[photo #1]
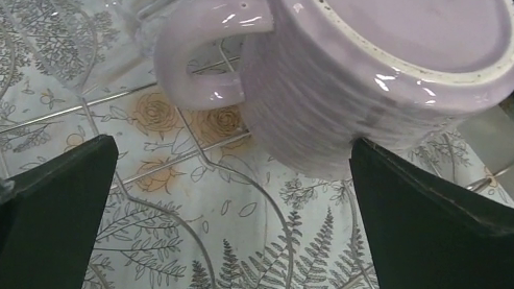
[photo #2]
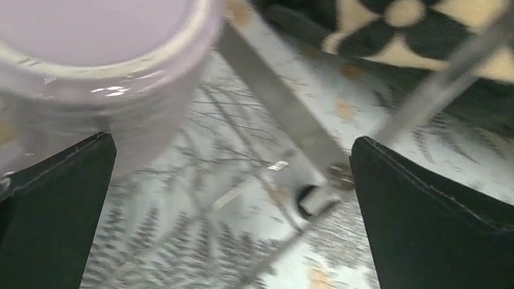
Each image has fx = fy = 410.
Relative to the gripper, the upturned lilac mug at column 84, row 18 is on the left.
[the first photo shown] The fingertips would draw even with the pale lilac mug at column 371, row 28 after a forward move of 0.017 m.
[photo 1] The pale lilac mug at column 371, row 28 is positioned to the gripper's right.
